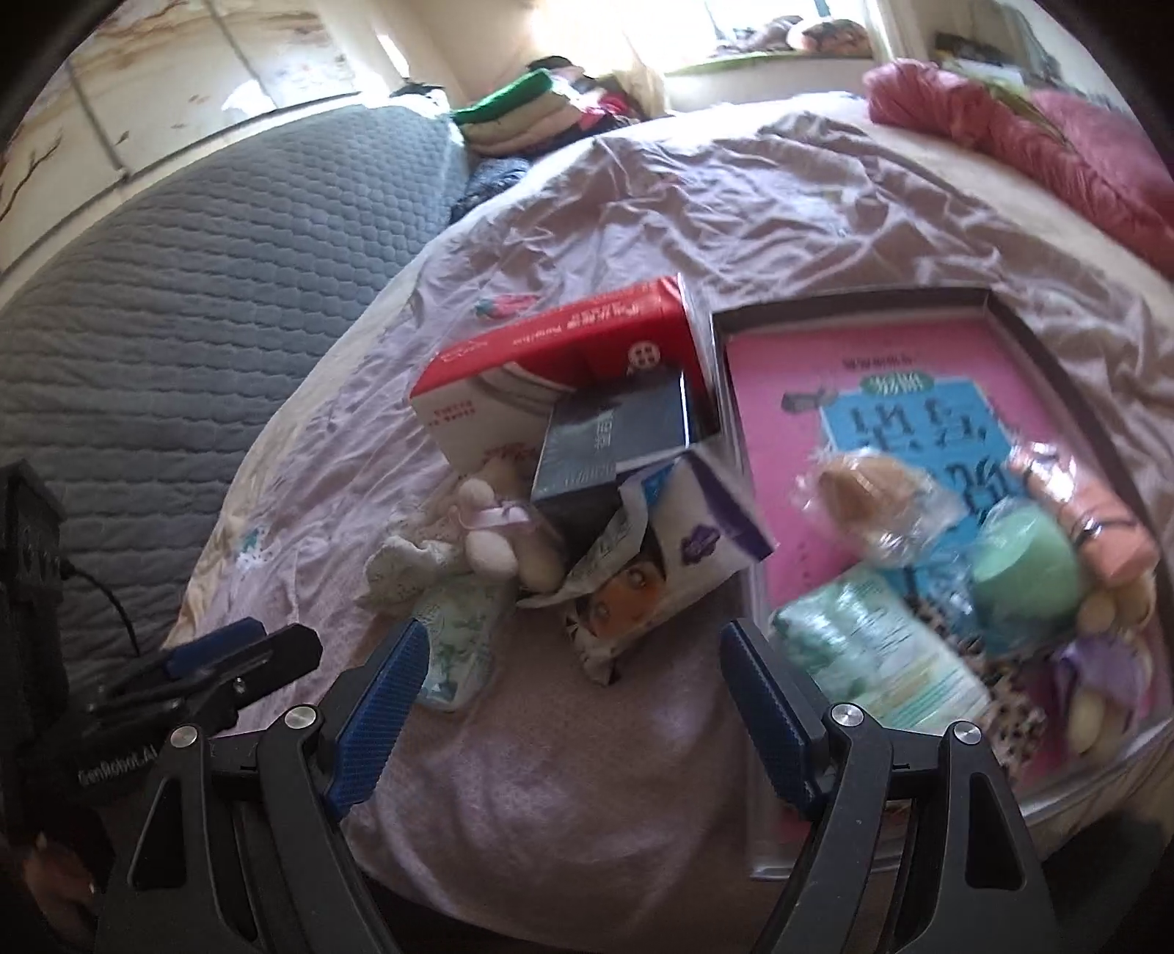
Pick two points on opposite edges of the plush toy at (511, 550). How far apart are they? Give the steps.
Real span ~ 6.8 cm
Edges: (468, 478), (537, 593)
Span in the image = sqrt((537 - 468)**2 + (593 - 478)**2) = 134 px
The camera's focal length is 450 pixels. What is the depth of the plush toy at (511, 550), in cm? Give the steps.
Distance from the camera = focal length * real span / span in the image = 450 * 6.8 / 134 = 22.8 cm
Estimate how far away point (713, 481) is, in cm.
16.1
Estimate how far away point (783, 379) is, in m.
0.251
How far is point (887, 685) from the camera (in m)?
0.102
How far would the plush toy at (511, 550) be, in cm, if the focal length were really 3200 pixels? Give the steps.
Distance from the camera = focal length * real span / span in the image = 3200 * 6.8 / 134 = 162.4 cm
